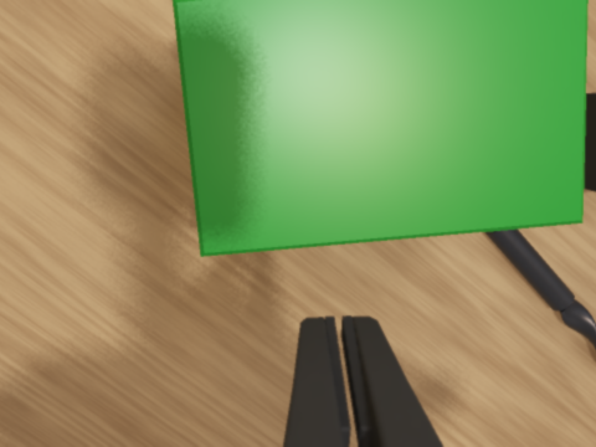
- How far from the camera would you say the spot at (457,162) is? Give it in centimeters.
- ~14.8 centimetres
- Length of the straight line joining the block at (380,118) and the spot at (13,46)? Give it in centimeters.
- ~14.4 centimetres
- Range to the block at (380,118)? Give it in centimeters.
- ~14.5 centimetres
